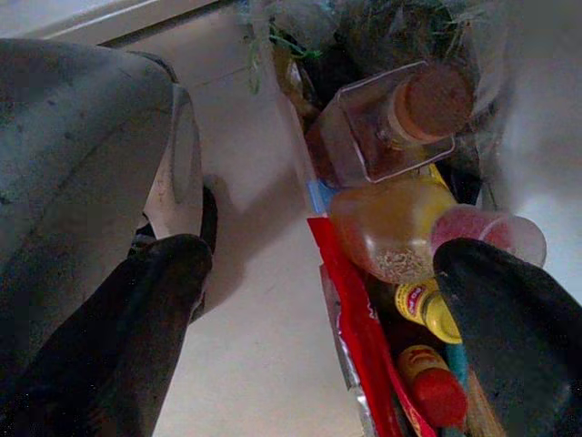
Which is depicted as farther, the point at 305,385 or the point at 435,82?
the point at 305,385

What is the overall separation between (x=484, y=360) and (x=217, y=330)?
57.9cm

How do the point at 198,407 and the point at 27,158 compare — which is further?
the point at 198,407

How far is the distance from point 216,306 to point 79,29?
1.456 ft

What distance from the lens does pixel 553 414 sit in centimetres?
6.3

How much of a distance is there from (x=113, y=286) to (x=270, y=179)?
21.41 inches

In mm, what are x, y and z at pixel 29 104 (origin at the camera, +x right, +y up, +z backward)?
(-72, 30, -101)

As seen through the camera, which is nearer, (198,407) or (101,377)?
(101,377)

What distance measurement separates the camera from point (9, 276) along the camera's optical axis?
0.075 metres

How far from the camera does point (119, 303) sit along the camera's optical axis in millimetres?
65

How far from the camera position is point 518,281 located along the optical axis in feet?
0.234

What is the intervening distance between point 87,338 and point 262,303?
1.869 ft

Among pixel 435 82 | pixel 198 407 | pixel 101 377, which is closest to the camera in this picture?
pixel 101 377

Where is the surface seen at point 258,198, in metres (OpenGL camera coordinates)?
(-0.053, 0.026, -0.607)

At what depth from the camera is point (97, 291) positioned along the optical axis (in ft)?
0.229

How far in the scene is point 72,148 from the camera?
3.99 inches

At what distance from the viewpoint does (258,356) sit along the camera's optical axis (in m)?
0.616

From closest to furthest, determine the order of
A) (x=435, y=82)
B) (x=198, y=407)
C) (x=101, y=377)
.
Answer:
(x=101, y=377) < (x=435, y=82) < (x=198, y=407)

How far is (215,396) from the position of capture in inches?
24.13

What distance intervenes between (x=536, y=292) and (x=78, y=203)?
108 mm

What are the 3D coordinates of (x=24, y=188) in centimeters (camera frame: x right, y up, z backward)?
(-6.1, 0.6, -8.4)

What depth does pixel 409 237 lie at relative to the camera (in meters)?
0.202
